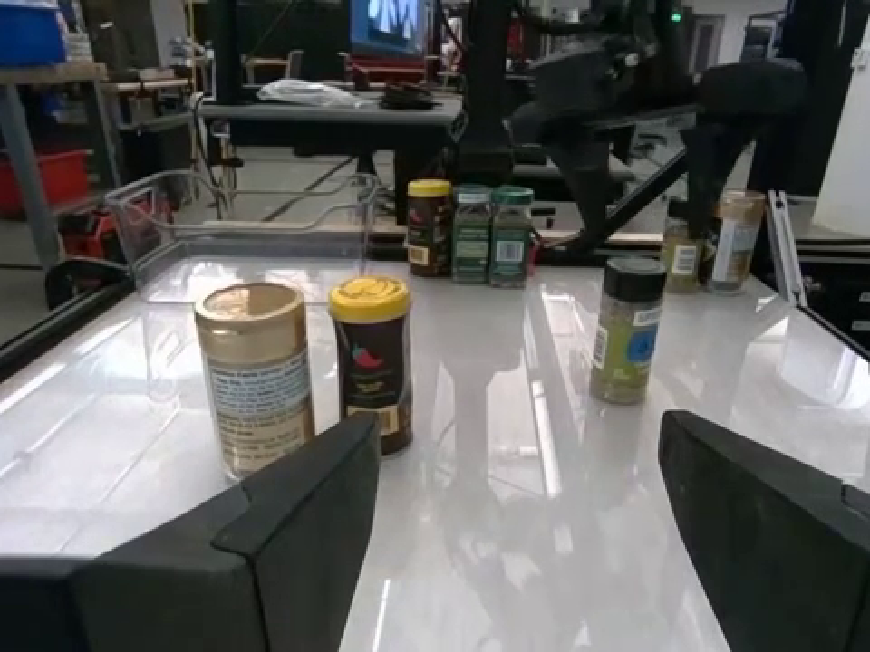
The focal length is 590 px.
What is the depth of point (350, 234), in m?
0.741
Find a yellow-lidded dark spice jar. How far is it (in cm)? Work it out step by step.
Position in the image: (374, 297)
Edges: (339, 366), (409, 365)
Apparent size = sqrt((409 - 339)^2 + (366 - 365)^2) = 70 px
Actual size ≈ 4.3 cm
Distance from the camera = focal length * actual size / apparent size = 590 * 4.3 / 70 = 36.2 cm
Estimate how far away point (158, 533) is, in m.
0.063
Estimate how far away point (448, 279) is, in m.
0.685
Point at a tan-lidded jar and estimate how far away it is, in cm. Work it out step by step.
Position in the image: (252, 316)
Edges: (207, 387), (309, 369)
Apparent size = sqrt((309 - 207)^2 + (387 - 369)^2) = 104 px
Actual size ≈ 5.6 cm
Distance from the camera = focal length * actual size / apparent size = 590 * 5.6 / 104 = 31.8 cm
